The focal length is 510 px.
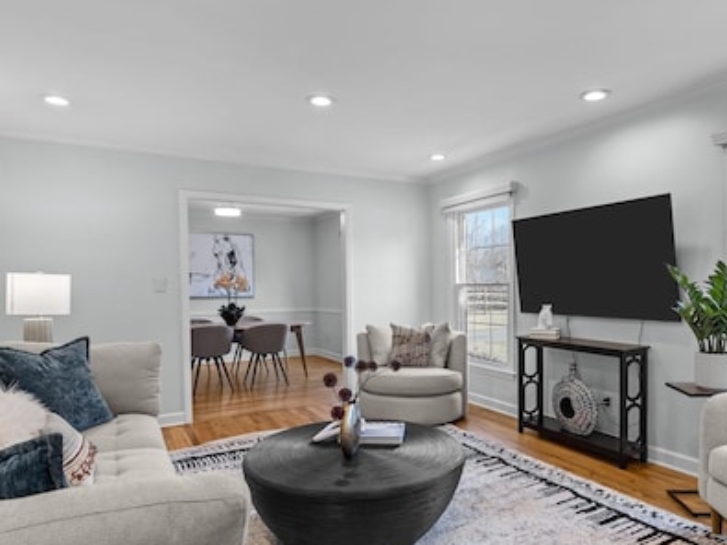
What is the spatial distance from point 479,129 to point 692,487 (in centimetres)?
286

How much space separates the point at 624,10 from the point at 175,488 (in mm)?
2493

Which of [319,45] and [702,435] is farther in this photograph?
[319,45]

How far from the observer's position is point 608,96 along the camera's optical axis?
322 cm

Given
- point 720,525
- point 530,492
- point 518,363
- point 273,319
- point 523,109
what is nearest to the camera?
point 720,525

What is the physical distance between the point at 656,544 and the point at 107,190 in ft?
14.6

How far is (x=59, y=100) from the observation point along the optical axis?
3.49 m

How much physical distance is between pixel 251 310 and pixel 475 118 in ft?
18.4

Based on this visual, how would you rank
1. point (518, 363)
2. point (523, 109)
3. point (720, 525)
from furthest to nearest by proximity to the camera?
point (518, 363) → point (523, 109) → point (720, 525)

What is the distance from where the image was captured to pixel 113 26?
2533 millimetres

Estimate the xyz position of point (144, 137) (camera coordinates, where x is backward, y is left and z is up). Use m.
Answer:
(-4.27, 1.68, 1.04)

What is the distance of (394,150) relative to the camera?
4582 mm

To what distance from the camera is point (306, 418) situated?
15.0 feet

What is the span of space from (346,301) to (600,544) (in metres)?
3.48

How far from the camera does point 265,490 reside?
2.08 metres

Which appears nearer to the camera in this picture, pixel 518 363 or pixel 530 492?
pixel 530 492

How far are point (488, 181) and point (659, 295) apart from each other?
2045 mm

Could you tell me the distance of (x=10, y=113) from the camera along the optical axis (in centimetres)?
378

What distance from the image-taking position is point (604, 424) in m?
3.56

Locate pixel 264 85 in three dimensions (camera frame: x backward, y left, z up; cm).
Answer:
(-320, 57, 110)

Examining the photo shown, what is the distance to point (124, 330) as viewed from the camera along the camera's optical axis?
173 inches

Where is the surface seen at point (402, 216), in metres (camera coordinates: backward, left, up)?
(-5.58, -0.45, 0.60)

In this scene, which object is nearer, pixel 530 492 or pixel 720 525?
pixel 720 525
